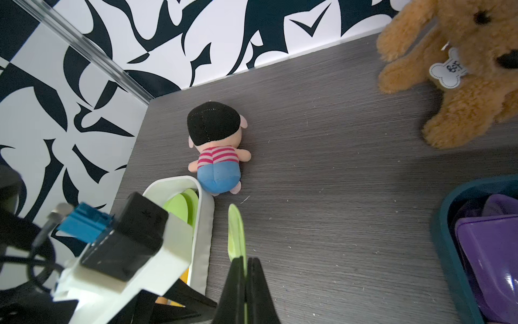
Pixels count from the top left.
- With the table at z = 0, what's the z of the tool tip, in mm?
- 216 millimetres
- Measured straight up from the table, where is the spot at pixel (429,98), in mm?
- 0 millimetres
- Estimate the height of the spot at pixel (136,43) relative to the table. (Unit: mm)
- 159 millimetres
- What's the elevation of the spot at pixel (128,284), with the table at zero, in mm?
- 237 millimetres
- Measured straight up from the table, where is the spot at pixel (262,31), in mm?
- 69 millimetres
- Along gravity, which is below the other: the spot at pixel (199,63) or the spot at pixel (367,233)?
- The spot at pixel (367,233)
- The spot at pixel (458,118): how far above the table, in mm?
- 35 millimetres
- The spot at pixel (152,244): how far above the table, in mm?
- 243 millimetres
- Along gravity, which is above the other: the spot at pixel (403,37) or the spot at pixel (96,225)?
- The spot at pixel (96,225)
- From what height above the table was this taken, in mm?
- 314 millimetres
